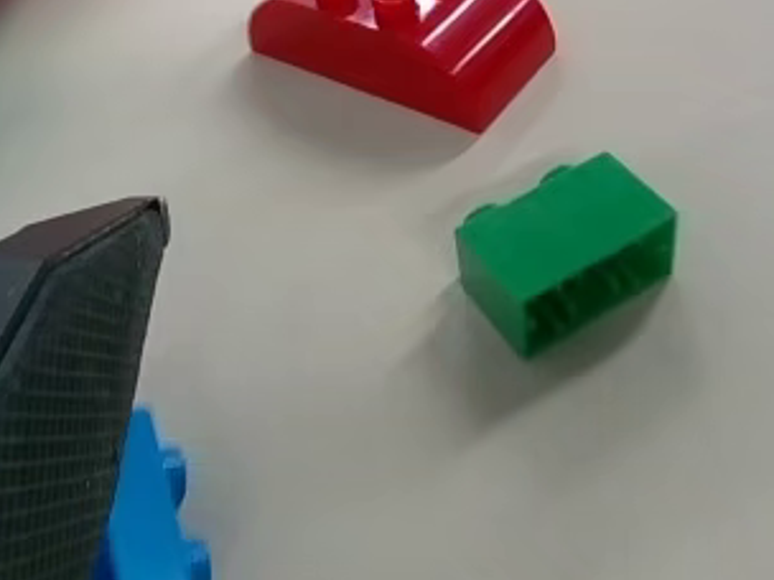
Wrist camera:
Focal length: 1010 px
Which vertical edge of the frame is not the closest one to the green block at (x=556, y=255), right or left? Left
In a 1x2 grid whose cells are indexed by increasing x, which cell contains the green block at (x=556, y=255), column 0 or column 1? Column 1
